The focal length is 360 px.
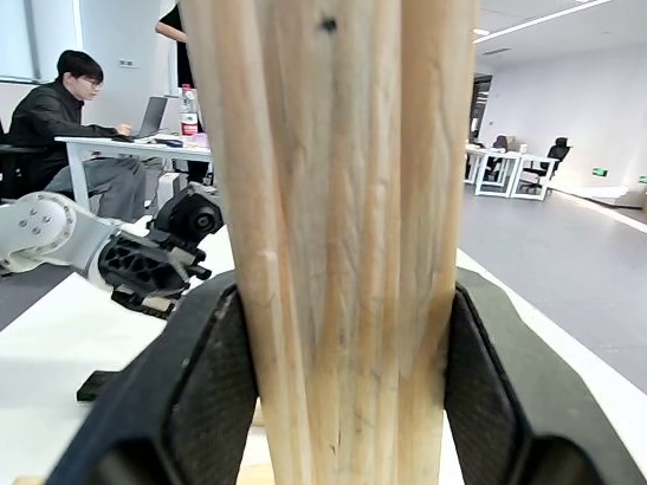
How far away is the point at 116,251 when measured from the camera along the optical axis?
28.3 cm

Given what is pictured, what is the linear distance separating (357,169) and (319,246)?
0.64 inches

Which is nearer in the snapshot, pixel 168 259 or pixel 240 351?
pixel 240 351

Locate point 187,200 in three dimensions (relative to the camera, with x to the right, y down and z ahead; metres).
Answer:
(-0.109, -0.034, 0.295)

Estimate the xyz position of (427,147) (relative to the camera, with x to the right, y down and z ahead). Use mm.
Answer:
(19, -17, 64)

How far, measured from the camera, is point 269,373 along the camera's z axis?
0.08 meters

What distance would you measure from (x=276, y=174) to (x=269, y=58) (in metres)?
0.02

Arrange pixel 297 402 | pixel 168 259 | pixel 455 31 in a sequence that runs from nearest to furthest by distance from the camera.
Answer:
pixel 455 31 < pixel 297 402 < pixel 168 259

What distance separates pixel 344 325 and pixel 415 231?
2.4 centimetres

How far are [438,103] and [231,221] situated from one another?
0.04 metres

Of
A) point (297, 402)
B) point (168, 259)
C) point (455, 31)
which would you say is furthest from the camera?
point (168, 259)

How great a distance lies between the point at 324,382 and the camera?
7.8 centimetres

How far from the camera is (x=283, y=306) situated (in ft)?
0.24

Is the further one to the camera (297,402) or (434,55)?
(297,402)

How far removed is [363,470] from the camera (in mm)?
85

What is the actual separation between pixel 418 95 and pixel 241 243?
0.04 m

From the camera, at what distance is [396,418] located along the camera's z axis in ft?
0.26

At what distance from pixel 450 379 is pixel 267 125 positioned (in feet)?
0.21

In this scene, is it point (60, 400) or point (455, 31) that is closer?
point (455, 31)

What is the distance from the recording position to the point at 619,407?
0.36 metres

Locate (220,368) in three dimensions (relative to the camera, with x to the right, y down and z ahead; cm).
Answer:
(-1.9, 2.3, 6.6)

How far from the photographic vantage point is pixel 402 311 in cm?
7.1

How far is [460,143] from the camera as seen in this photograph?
65mm
